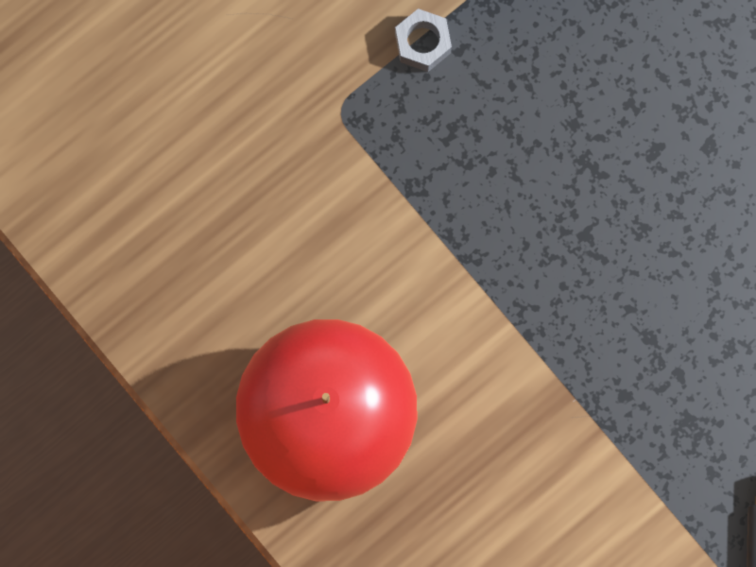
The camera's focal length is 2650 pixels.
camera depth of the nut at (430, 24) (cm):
99
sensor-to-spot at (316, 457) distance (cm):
92
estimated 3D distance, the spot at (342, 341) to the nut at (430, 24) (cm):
14
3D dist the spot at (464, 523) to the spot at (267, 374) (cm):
10
